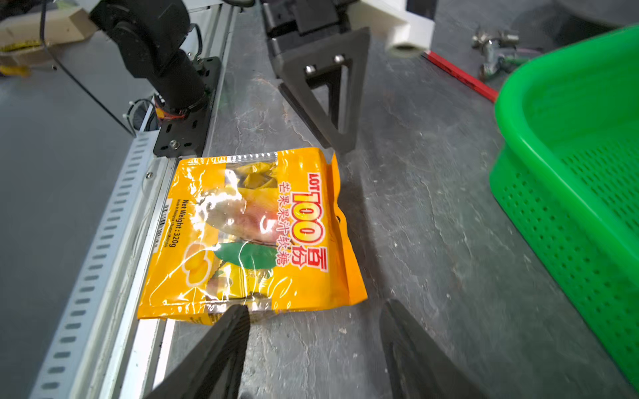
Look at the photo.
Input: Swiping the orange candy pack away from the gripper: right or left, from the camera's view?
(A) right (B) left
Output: B
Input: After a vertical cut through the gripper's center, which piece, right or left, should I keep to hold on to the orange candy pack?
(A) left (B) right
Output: A
